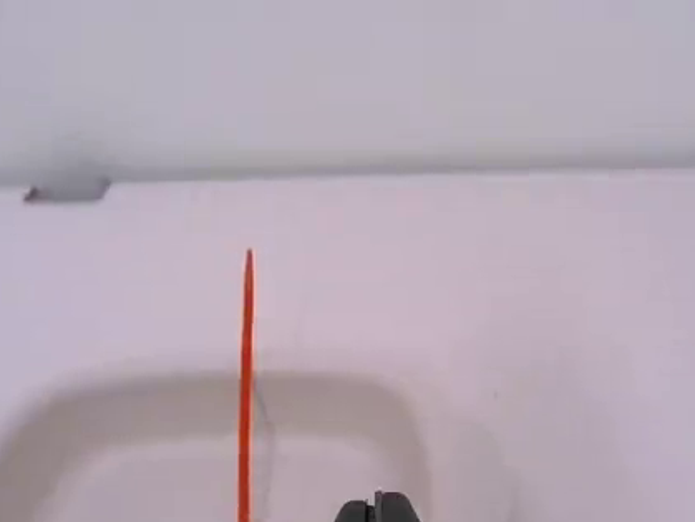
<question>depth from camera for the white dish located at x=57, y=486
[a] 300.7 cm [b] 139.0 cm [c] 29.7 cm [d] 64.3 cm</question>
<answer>[c] 29.7 cm</answer>
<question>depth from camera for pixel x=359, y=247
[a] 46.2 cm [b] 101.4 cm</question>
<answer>[a] 46.2 cm</answer>
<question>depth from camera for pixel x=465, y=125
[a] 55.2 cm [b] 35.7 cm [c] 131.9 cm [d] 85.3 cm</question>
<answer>[a] 55.2 cm</answer>
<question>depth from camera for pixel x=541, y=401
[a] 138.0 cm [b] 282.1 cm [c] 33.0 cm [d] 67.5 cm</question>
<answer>[c] 33.0 cm</answer>
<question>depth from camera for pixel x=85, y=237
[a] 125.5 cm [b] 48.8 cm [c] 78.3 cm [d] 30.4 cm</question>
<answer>[b] 48.8 cm</answer>
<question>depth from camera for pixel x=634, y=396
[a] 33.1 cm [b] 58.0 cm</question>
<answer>[a] 33.1 cm</answer>
